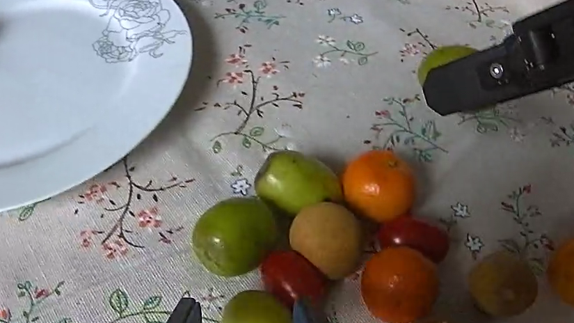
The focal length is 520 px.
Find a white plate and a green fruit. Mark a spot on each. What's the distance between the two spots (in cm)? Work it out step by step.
White plate: at (76, 60), depth ≈ 28.3 cm
Green fruit: at (234, 233), depth ≈ 19.5 cm
Offset across the image ≈ 13.1 cm
Depth offset = 28.3 − 19.5 = 8.8 cm
Total distance = √(offset across the image² + depth offset²) = √(13.1² + 8.8²) = 15.8 cm
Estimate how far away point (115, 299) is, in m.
0.198
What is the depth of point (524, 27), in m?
0.119
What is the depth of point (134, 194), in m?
0.231
